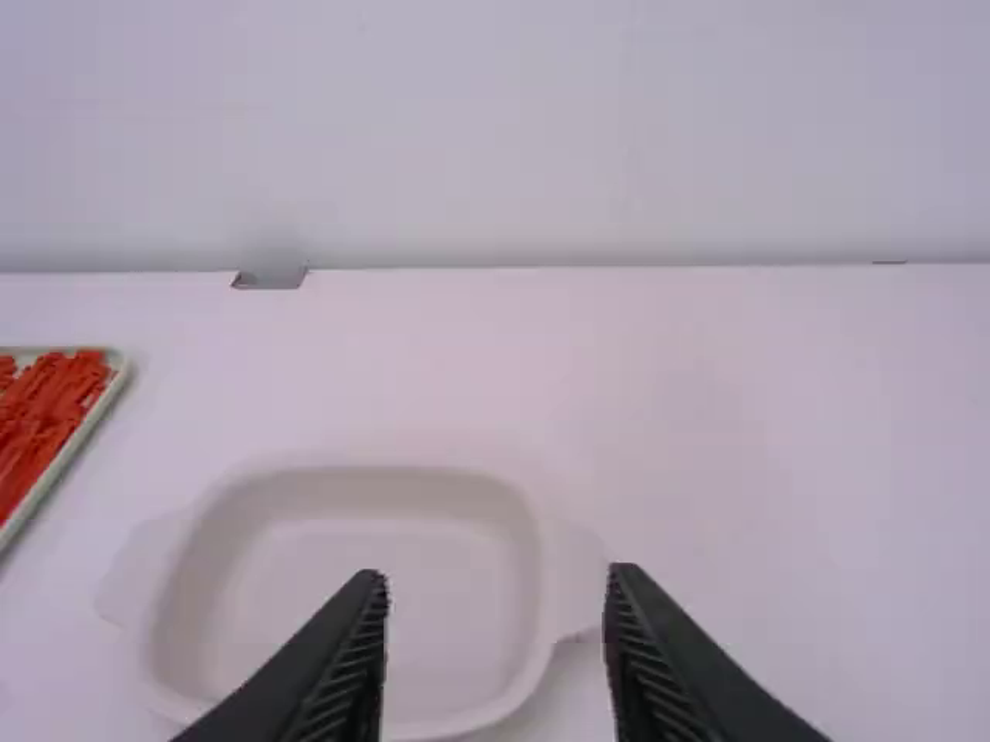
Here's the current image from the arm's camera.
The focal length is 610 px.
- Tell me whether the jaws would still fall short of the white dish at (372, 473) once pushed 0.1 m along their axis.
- yes
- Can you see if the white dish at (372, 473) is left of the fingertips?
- yes
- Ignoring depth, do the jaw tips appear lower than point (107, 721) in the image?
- no
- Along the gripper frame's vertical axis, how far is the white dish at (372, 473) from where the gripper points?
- down 0.124 m
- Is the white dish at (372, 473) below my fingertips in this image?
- no
